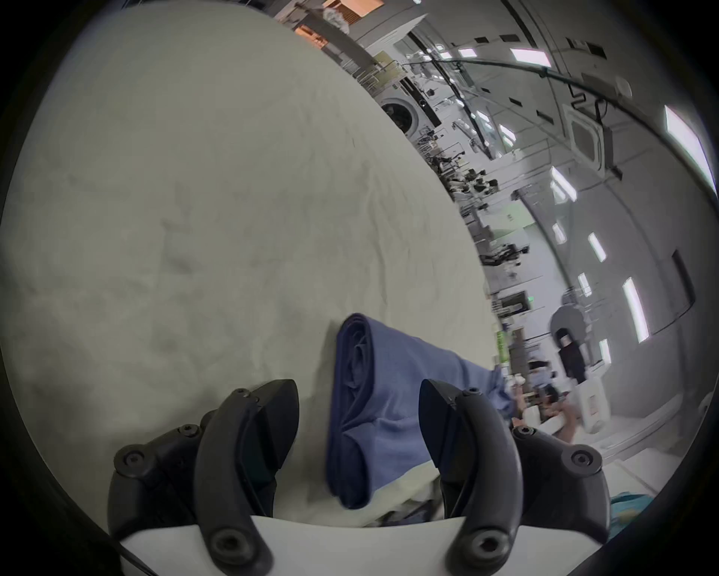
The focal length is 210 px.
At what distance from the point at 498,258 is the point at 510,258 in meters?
0.27

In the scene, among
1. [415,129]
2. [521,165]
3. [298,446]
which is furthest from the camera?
[521,165]

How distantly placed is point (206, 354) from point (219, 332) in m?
0.01

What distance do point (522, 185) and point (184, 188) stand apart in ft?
28.24

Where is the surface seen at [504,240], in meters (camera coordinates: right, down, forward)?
(3.696, -1.212, 4.520)

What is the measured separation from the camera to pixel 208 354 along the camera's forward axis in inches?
3.02

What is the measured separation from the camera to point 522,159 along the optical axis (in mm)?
4729

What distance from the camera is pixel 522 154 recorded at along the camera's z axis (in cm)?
470.9

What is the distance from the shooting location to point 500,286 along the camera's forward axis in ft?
14.62

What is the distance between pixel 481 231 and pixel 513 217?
1.09m

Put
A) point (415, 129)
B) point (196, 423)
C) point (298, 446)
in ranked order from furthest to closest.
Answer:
point (415, 129)
point (298, 446)
point (196, 423)

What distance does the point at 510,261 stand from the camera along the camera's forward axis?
12.979 ft

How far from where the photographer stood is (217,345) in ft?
0.27

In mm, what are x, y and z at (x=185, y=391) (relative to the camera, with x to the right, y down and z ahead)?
(-74, 44, 63)

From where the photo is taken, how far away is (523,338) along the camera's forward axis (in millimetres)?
2965

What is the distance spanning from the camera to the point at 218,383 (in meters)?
0.08

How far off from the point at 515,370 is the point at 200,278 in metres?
4.07

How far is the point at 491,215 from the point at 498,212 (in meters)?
0.25

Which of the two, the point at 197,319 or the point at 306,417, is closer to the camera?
the point at 197,319

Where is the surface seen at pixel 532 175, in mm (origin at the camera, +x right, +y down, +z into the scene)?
(5930, -3885, 4993)

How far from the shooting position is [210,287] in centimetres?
8.6

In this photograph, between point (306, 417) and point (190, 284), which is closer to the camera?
point (190, 284)

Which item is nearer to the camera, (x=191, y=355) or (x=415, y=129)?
(x=191, y=355)
